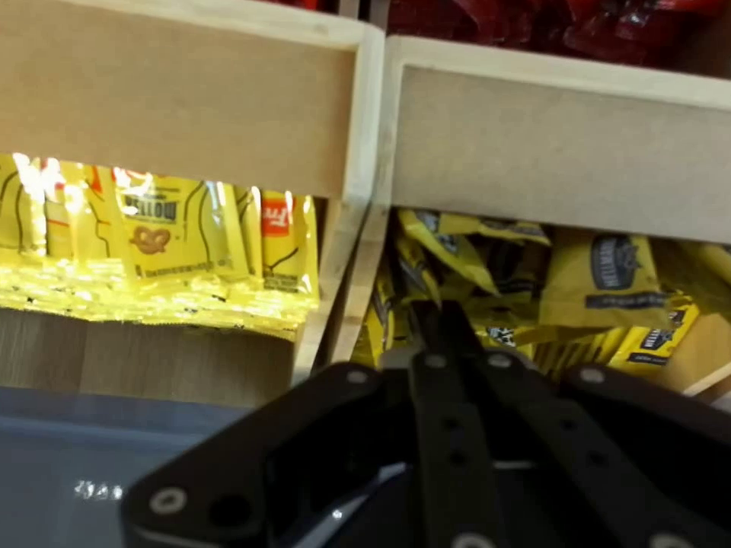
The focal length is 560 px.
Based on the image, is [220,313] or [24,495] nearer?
[220,313]

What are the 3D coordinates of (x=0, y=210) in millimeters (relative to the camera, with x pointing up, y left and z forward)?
(19, 106, 157)

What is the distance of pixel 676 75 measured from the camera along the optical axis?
167 mm

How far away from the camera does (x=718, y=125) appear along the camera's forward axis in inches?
6.58

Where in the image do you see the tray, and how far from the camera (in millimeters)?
(601,152), 161 millimeters

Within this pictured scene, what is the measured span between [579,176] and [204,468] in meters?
0.12

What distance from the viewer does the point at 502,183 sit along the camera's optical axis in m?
0.15

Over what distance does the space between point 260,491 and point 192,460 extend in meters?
0.01

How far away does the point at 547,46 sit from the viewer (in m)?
0.27

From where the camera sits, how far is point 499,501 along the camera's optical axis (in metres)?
0.08

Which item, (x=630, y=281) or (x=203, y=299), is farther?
(x=203, y=299)

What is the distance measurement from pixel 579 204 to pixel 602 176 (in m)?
0.01

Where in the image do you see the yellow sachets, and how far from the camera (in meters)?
(601,286), 0.153 meters

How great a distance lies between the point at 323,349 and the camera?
0.24 m

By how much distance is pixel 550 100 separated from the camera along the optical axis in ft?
0.53

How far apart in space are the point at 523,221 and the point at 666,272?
4.5cm

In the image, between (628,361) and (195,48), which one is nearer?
(195,48)

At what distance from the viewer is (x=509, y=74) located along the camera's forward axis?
15.9 cm

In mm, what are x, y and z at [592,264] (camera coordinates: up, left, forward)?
(3, -62, 157)
